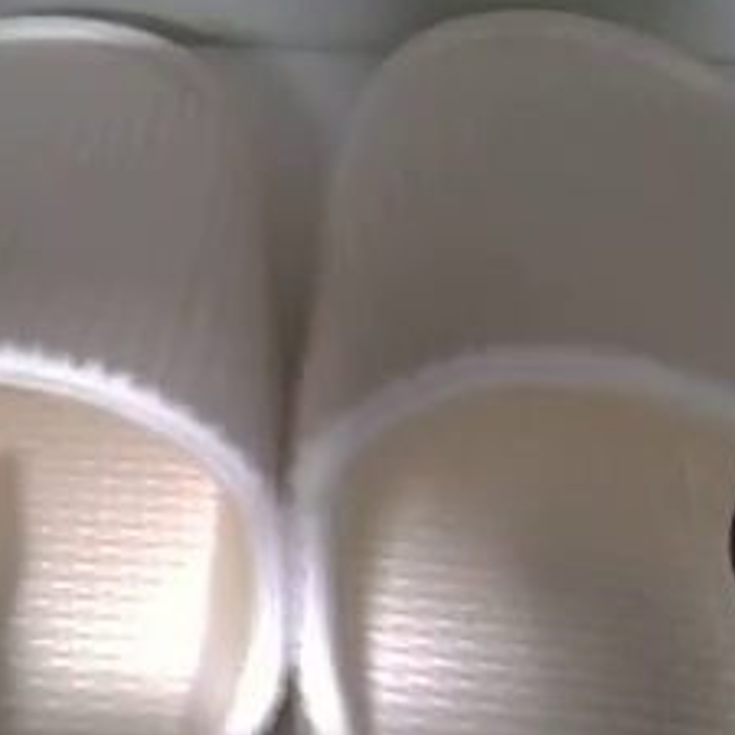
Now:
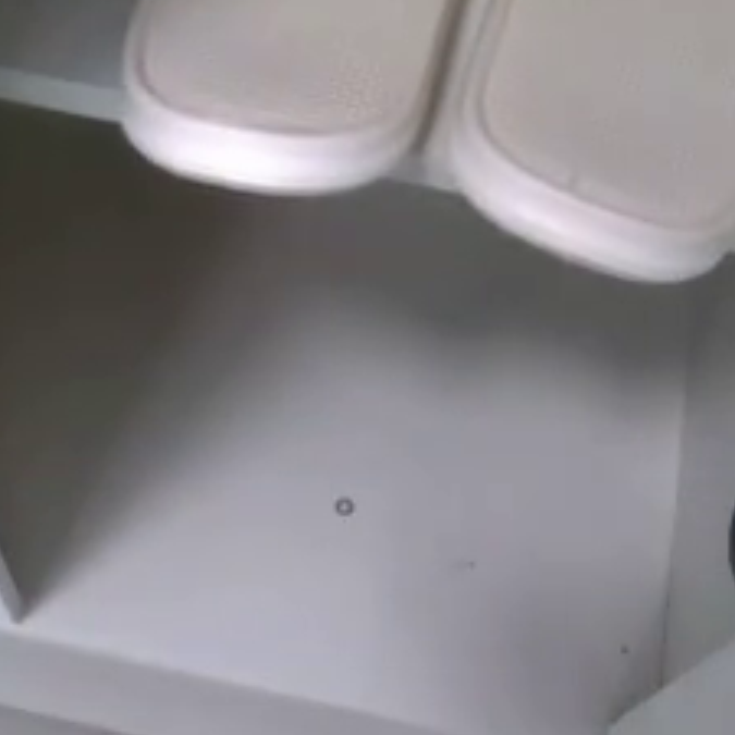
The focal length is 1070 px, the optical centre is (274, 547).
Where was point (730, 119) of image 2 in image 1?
out of view
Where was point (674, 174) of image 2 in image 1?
out of view
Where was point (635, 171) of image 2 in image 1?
out of view
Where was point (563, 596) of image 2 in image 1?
out of view
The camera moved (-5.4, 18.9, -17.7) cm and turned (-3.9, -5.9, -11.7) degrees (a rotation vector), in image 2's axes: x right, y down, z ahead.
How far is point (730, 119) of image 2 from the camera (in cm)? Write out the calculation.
In image 1: out of view, so can't triangulate
Estimated depth ≈ 23.5 cm
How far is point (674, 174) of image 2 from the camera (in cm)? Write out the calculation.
In image 1: out of view, so can't triangulate
Estimated depth ≈ 22.8 cm
